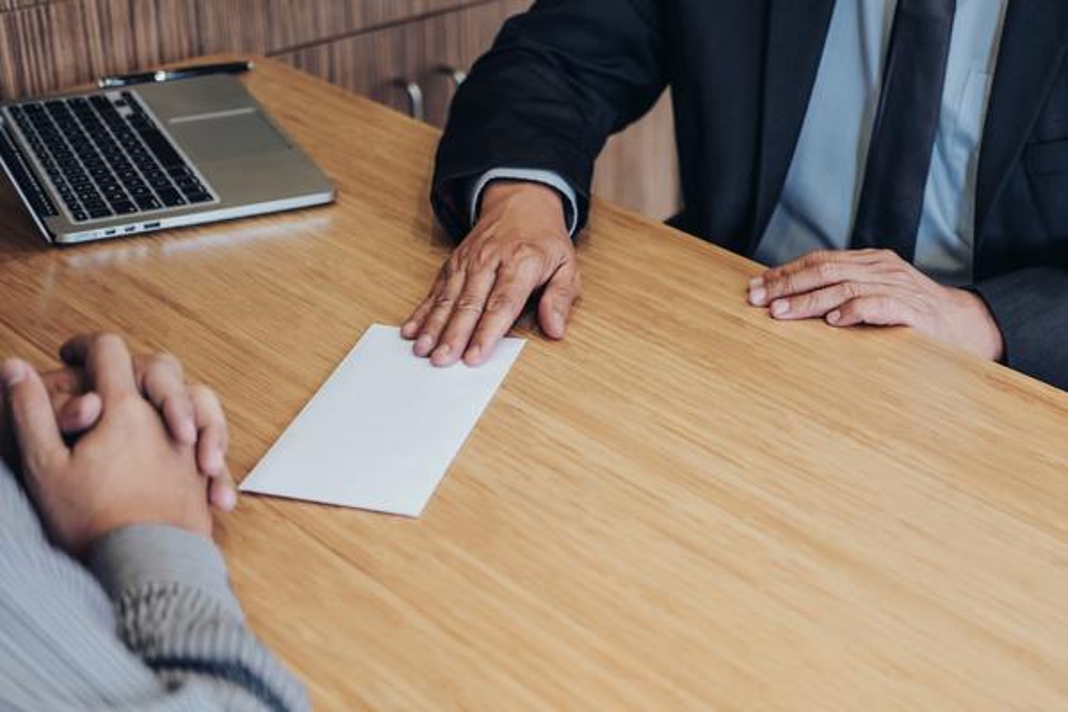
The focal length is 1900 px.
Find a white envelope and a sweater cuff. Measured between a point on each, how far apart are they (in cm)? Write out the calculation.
White envelope: at (380, 428), depth ≈ 122.1 cm
Sweater cuff: at (161, 563), depth ≈ 105.0 cm
Offset across the image ≈ 12.7 cm
Depth offset = 122.1 − 105.0 = 17.1 cm
Distance = √(offset across the image² + depth offset²) = √(12.7² + 17.1²) = 21.3 cm
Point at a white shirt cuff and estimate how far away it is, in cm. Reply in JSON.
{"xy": [531, 178], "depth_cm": 145.7}
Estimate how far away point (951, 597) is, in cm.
111.0
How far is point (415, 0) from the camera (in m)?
1.951
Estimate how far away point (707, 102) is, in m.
1.595
